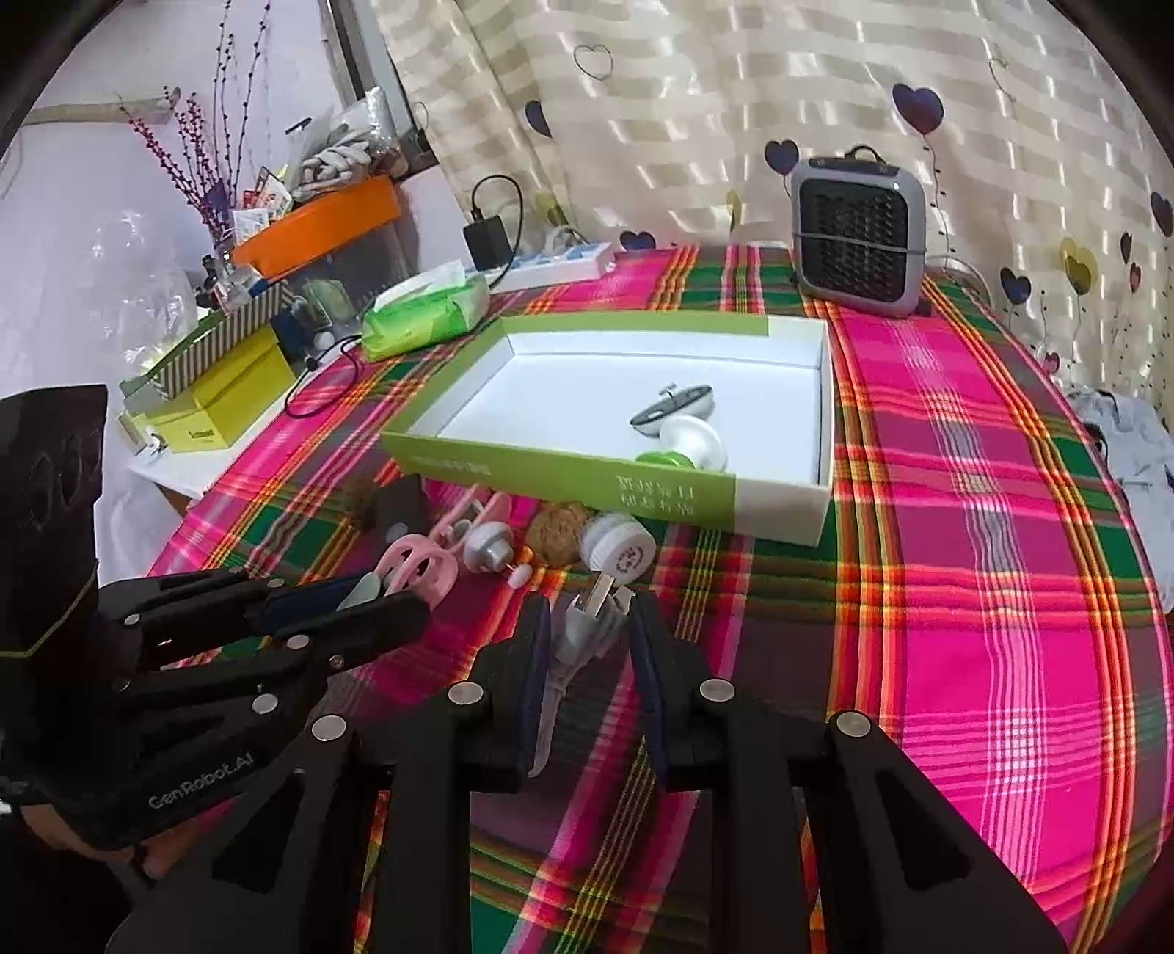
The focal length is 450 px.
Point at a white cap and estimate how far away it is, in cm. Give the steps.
Pixel: (621, 551)
Edges: (589, 566), (654, 539)
Apparent span = sqrt((654 - 589)**2 + (566 - 539)**2) = 70 px
True span ~ 2.8 cm
Distance from the camera = focal length * true span / apparent span = 450 * 2.8 / 70 = 18.0 cm
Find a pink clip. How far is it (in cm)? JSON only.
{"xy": [413, 564], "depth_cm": 14.7}
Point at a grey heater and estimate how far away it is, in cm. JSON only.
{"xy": [858, 213], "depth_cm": 25.6}
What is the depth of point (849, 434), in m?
0.214
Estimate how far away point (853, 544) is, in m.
0.168
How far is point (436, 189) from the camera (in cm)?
54.9
